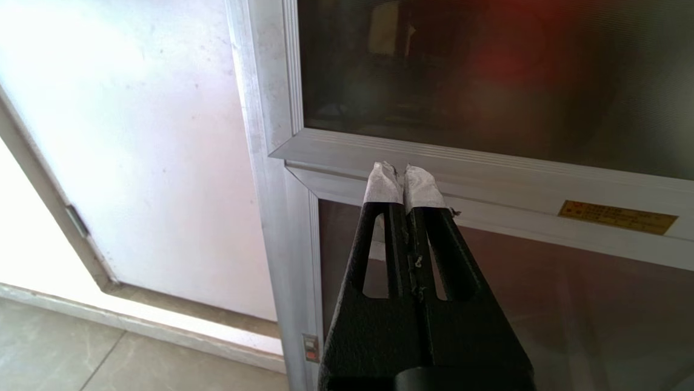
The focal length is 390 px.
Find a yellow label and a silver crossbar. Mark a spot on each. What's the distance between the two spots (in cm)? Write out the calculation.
Yellow label: at (617, 216), depth ≈ 31.8 cm
Silver crossbar: at (523, 180), depth ≈ 31.9 cm
Difference in the image plane ≈ 8.4 cm
Depth difference = 31.9 − 31.8 = 0.1 cm
Distance = √(difference in the image plane² + depth difference²) = √(8.4² + 0.1²) = 8.4 cm
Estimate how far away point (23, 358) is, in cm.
109.9
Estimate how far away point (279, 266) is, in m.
0.48
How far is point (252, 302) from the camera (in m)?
0.98
